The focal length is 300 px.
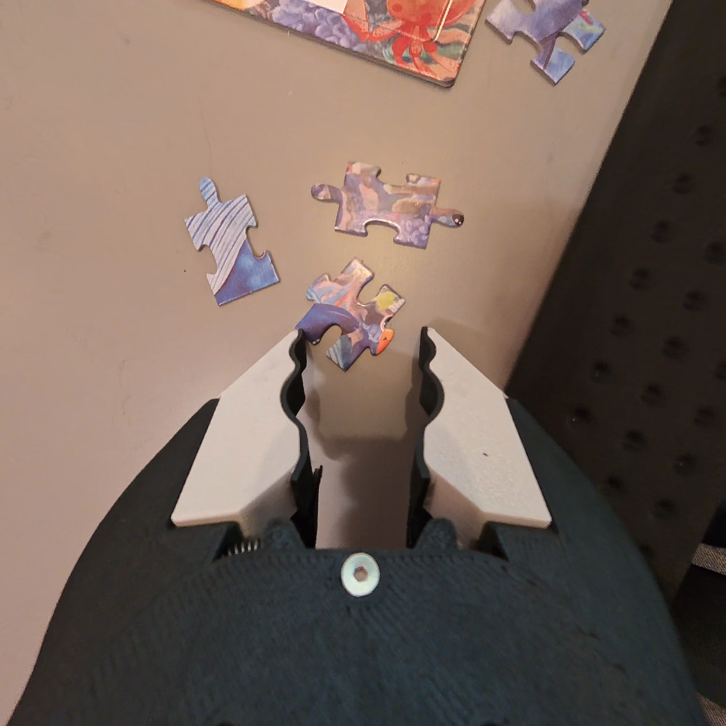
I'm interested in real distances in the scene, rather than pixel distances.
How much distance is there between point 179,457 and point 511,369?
0.144m

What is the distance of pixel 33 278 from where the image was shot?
15.8 centimetres

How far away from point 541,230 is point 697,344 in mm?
82

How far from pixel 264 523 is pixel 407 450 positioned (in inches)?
3.94

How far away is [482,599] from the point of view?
0.152ft

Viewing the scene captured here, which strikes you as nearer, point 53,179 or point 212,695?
point 212,695

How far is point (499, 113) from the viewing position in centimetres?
15.0

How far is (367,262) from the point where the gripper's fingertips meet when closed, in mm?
35

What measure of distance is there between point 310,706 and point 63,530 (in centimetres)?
20.1

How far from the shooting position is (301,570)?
0.050 meters

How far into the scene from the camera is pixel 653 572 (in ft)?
0.433

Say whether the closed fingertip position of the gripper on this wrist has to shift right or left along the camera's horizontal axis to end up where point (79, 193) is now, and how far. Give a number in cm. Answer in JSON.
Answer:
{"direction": "left", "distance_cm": 14.6}

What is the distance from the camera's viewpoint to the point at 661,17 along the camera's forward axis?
0.147 m

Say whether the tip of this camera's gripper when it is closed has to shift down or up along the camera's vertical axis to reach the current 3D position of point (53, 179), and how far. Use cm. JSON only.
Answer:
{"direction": "up", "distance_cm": 7.9}

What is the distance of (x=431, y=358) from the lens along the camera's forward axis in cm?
11.2

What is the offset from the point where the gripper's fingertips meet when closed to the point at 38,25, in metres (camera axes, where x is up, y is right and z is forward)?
(0.156, -0.165, 0.003)

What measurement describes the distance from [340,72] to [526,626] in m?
0.215

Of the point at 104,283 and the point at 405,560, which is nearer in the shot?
the point at 405,560

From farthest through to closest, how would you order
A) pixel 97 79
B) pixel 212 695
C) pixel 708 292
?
pixel 97 79
pixel 708 292
pixel 212 695

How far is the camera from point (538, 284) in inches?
5.98

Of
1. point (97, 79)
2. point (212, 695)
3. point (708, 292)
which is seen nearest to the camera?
point (212, 695)

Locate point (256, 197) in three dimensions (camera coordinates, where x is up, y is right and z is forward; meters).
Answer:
(0.084, -0.054, 0.155)

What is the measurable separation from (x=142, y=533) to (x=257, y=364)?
0.190ft

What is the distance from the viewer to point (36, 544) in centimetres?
16.1

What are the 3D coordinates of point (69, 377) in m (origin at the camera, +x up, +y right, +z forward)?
(-0.008, -0.153, 0.159)

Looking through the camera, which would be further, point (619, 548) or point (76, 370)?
point (76, 370)

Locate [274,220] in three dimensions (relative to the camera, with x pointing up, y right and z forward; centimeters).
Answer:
(7.2, -4.5, 15.5)
